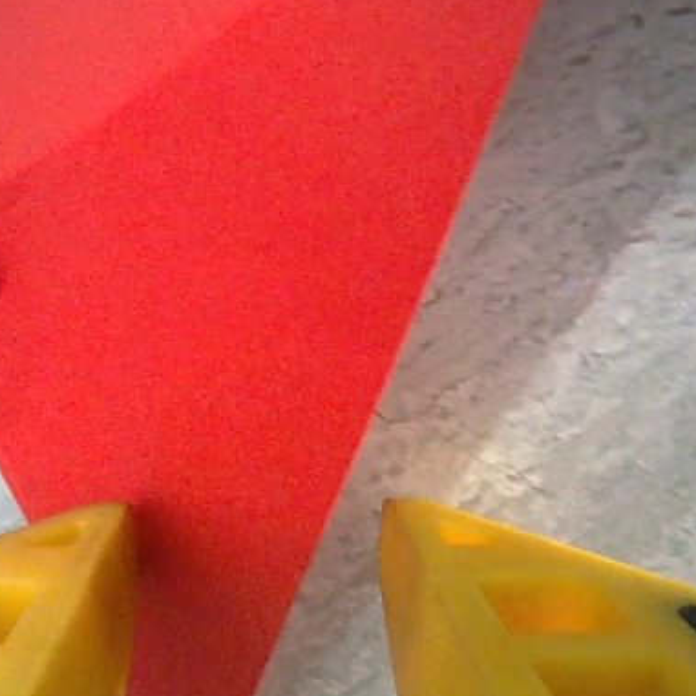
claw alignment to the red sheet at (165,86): left: 1.3 centimeters, up: 5.2 centimeters
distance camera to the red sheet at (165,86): 10.1 centimeters
